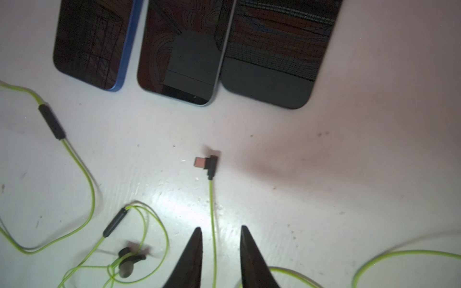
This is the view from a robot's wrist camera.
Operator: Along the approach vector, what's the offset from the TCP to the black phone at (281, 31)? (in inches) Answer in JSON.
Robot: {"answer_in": 3.3}
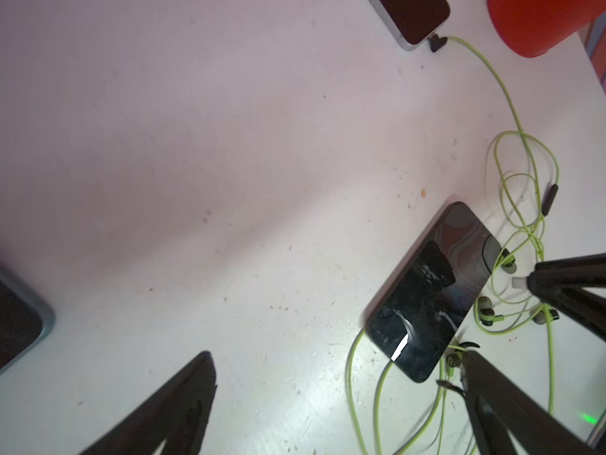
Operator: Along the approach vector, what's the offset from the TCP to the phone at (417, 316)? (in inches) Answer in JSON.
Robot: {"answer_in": 4.0}
